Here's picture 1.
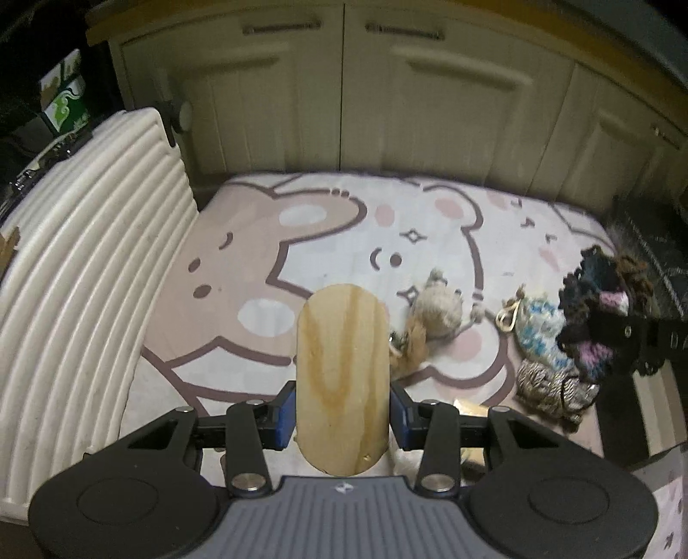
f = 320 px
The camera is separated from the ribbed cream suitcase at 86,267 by 22.6cm.
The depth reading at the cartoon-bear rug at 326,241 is 39.0cm.
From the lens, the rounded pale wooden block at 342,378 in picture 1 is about 12.5cm away.
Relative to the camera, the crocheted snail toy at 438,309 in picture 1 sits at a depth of 27.5cm.
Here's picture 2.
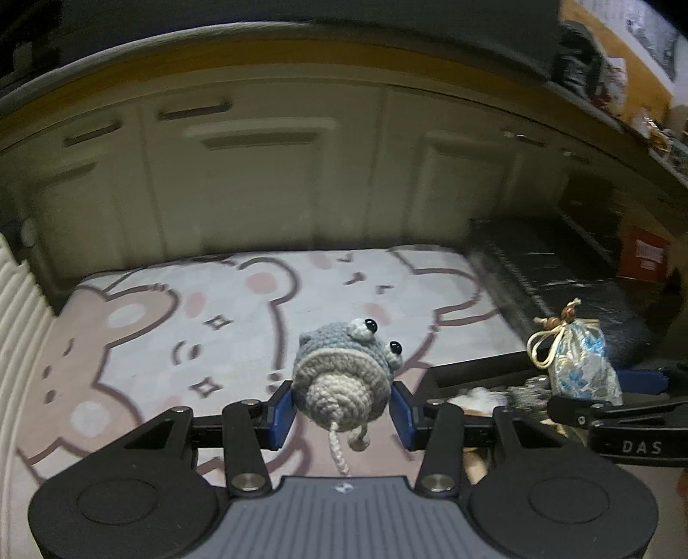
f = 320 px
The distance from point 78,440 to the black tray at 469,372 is 45.2cm.
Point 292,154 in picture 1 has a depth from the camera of 46.3cm.
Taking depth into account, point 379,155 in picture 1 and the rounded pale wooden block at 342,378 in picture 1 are 43.7cm apart.
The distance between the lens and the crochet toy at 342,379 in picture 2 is 12.5cm.
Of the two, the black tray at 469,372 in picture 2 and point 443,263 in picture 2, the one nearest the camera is the black tray at 469,372 in picture 2.
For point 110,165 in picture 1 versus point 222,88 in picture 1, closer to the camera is point 110,165 in picture 1.
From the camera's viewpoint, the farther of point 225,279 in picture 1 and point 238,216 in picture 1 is point 238,216 in picture 1.
